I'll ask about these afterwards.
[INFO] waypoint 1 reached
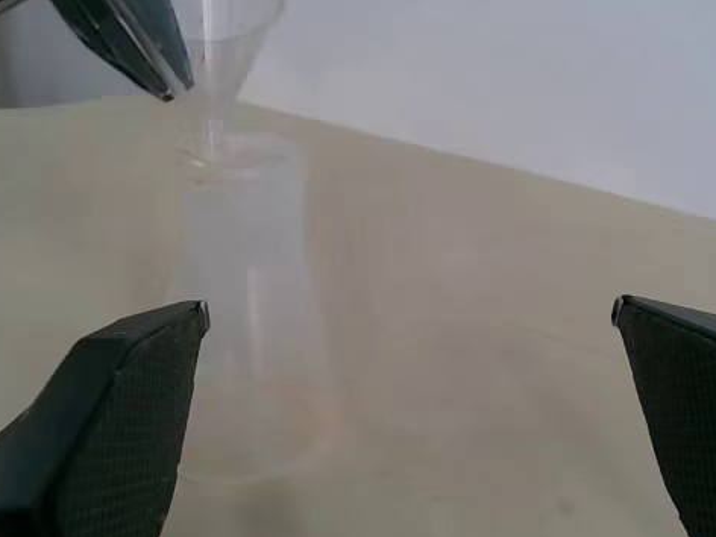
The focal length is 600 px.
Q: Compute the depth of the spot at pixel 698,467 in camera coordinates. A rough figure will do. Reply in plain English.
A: 7 cm or so.
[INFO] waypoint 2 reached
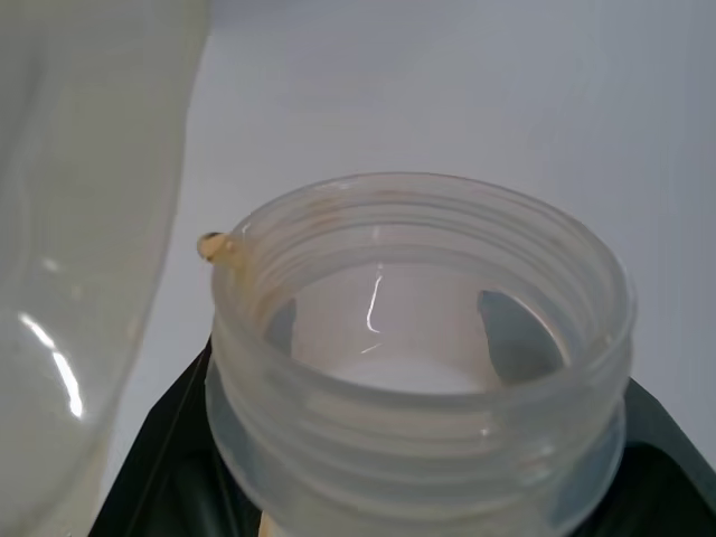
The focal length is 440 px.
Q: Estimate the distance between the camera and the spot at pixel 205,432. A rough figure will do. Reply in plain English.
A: I'd estimate 6 cm.
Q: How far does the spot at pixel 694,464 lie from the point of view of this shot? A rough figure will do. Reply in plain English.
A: I'd say 6 cm.
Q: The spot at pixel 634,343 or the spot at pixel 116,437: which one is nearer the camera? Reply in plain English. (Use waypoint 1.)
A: The nearer one is the spot at pixel 116,437.
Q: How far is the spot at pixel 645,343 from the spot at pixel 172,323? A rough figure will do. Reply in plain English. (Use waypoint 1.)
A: It's about 7 cm.
